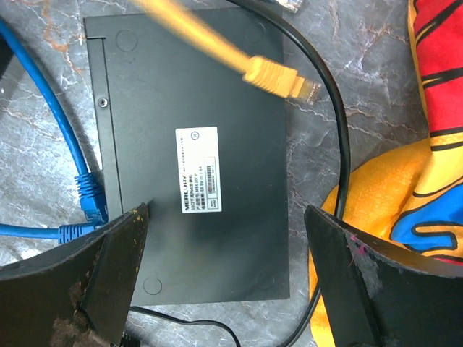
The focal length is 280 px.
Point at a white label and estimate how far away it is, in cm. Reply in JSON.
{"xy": [197, 142], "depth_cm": 14.8}
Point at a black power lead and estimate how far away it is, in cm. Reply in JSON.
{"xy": [312, 56], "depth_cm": 13.5}
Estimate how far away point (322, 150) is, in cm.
17.3
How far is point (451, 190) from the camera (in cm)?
14.2
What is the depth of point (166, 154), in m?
0.15
